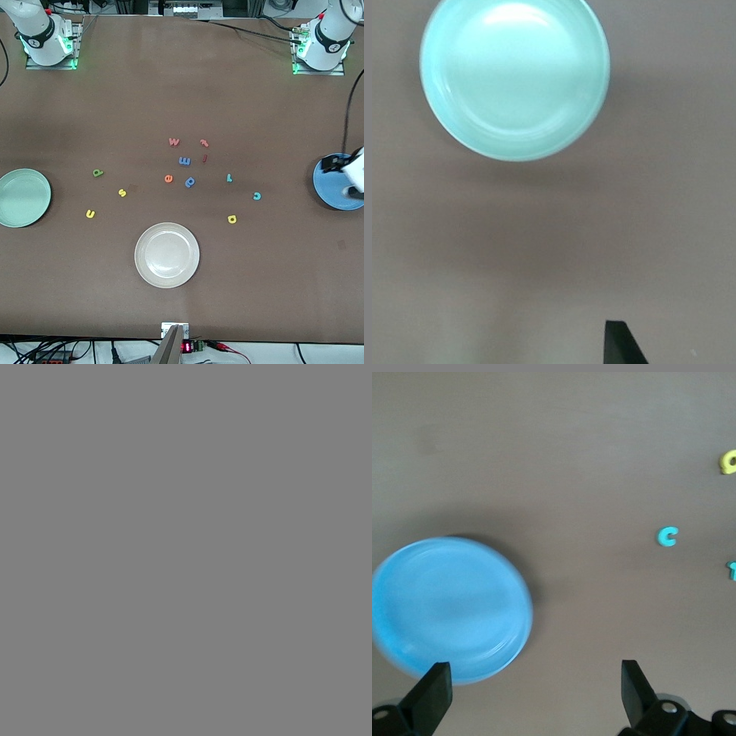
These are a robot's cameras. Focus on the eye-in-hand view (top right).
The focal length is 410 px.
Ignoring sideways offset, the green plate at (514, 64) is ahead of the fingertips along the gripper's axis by 11.9 inches.
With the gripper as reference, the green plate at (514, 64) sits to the right.
